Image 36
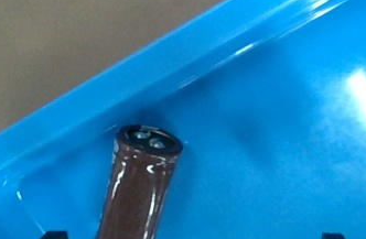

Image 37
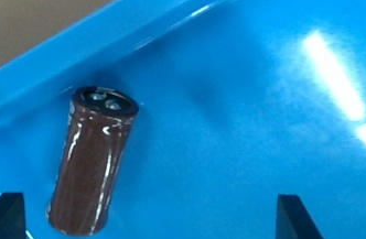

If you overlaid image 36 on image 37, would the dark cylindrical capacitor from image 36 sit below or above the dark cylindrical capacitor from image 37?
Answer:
below
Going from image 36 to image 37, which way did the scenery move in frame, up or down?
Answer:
up
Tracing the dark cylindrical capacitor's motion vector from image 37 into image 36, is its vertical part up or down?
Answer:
down
